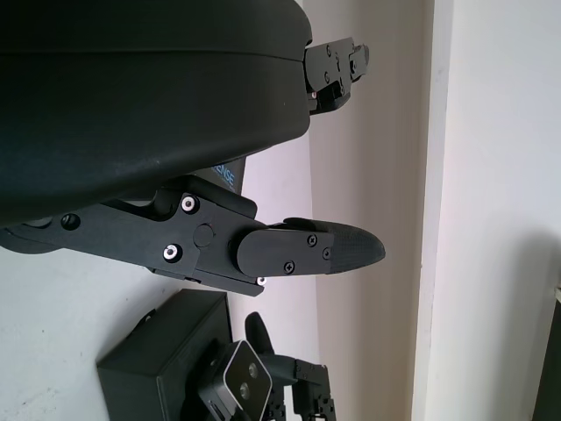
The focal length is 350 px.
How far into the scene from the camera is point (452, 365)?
0.61 meters

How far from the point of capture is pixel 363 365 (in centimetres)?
67.4

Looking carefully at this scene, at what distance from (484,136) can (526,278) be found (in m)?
0.24

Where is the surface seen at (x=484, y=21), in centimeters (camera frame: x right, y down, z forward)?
(25.8, -23.5, 43.0)

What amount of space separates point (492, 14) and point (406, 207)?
27.6 cm

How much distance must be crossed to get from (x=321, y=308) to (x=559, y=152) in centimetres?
44.3

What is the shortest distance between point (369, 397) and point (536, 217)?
468 millimetres

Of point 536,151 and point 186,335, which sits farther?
point 536,151

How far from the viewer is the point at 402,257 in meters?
0.57

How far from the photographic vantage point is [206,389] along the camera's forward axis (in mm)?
177

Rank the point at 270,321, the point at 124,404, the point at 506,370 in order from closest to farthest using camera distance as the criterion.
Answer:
the point at 124,404 < the point at 270,321 < the point at 506,370

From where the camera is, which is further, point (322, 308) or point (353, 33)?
point (322, 308)

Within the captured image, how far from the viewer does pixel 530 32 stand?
1.395 feet

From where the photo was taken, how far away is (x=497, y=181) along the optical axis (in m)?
0.49

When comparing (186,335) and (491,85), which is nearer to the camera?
(186,335)

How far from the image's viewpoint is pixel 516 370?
588mm

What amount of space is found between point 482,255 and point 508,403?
1.004 feet

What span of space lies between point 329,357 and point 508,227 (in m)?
0.41

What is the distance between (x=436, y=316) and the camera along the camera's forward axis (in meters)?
0.58

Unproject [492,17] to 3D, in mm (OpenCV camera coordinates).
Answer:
(266, -238, 428)

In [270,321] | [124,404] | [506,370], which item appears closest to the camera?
[124,404]

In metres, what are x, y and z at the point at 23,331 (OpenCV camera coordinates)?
(-0.100, 0.048, 0.133)

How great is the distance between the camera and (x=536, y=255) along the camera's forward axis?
516mm
